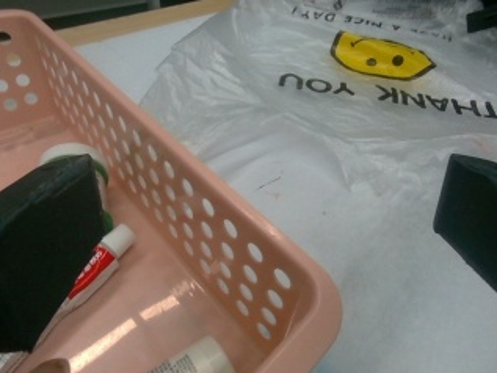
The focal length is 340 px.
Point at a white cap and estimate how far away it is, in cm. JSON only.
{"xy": [116, 240], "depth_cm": 19.0}
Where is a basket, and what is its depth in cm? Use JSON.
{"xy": [217, 278], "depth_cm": 17.5}
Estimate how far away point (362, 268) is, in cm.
21.5
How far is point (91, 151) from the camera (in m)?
0.212
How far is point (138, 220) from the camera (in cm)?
22.1
